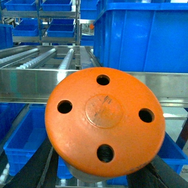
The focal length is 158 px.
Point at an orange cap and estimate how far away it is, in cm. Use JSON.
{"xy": [104, 120], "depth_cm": 6.3}
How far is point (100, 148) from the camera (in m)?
0.063
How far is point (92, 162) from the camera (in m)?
0.062
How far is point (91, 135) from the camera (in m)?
0.063
